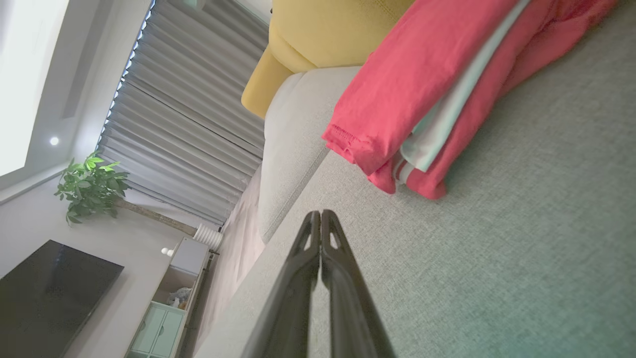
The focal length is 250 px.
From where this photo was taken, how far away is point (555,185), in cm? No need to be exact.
~12 centimetres
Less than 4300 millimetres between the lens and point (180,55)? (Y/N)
Y
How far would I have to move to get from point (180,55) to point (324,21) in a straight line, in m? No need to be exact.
~3.23 metres
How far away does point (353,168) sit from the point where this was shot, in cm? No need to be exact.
~29 centimetres
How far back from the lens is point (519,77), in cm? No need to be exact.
~15 centimetres
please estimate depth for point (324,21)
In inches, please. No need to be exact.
~26 inches
